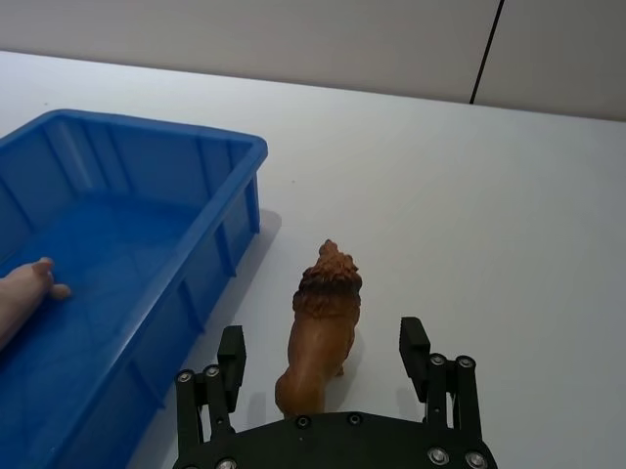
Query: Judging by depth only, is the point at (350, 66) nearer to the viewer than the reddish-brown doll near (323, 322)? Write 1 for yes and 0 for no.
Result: 0
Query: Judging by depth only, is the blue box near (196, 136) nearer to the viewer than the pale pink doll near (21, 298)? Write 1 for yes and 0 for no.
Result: 0
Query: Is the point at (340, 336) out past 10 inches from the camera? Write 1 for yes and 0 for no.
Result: 0
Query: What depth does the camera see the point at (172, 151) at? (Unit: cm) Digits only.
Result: 28.3
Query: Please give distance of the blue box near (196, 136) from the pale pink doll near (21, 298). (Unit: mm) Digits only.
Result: 146
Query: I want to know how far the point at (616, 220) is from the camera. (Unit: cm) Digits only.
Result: 32.5
